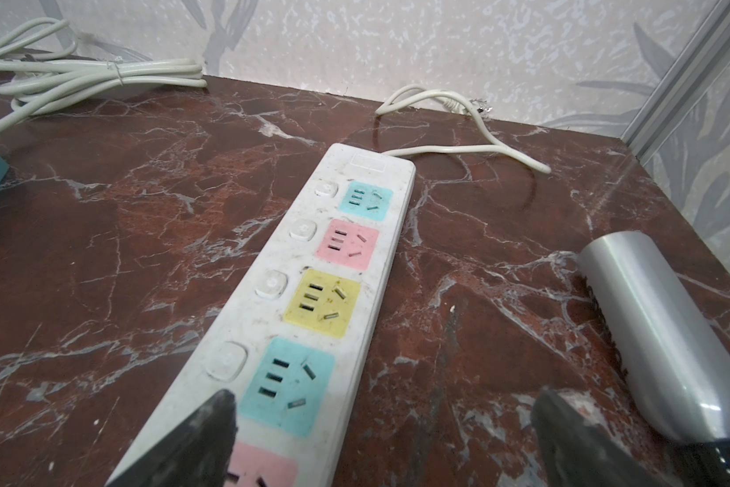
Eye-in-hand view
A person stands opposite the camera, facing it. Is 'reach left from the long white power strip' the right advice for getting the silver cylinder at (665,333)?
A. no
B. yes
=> B
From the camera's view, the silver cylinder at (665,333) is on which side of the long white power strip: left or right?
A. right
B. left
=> A
